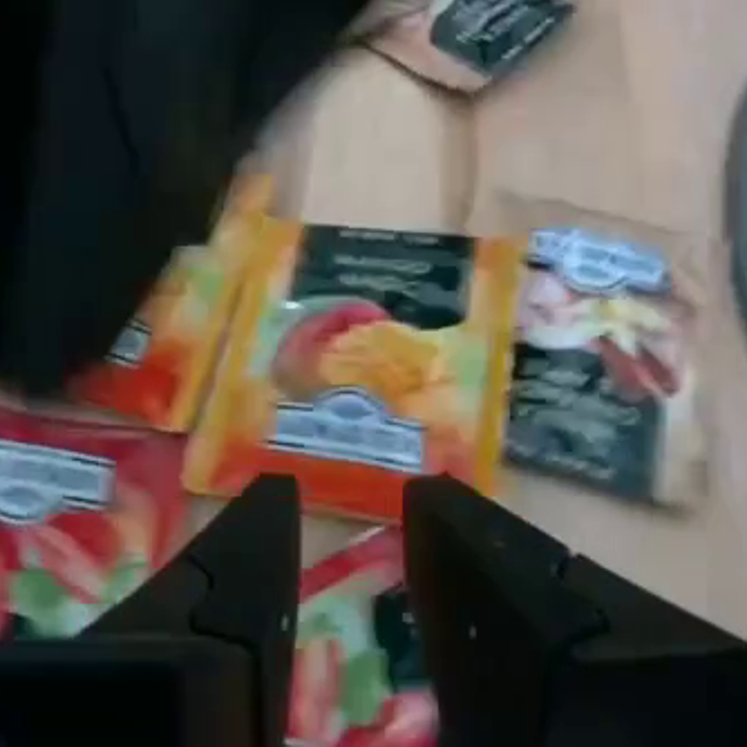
> What's the along-axis gap between the gripper tips and the orange-yellow tea sachet near 358,394 in cm? Leave out the unit.
5.4
> How far in front of the tool tip does the red strawberry tea sachet near 21,526 sit along the gripper's axis, ignoring sideways offset in cm? Leave out the unit.
2.5
> Looking at the image, how far left or right of the fingertips is the orange-yellow tea sachet near 358,394 in cm?
right: 0.7
